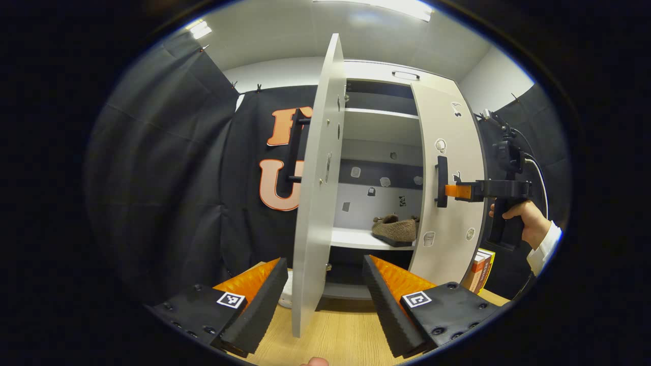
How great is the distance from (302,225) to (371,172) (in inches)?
24.15

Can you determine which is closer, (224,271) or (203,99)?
(203,99)

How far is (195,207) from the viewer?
678 mm

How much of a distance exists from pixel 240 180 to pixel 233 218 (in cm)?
30.1

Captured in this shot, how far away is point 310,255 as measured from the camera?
0.663 feet

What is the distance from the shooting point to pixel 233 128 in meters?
0.995

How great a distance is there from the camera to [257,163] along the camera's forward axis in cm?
101.7

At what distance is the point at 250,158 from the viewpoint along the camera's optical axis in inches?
40.63

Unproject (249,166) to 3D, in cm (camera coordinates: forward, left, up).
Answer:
(102.7, 51.8, 14.5)

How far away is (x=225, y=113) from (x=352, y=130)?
929 mm

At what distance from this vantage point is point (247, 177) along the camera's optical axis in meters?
1.031

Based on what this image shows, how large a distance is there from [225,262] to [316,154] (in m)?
1.144

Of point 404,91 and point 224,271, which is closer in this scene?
point 404,91

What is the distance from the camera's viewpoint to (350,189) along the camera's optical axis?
0.742 metres

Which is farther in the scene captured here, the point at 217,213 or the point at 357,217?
the point at 217,213

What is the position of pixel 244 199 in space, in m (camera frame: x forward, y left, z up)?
(1.021, 0.554, -0.110)

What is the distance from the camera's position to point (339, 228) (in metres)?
0.666
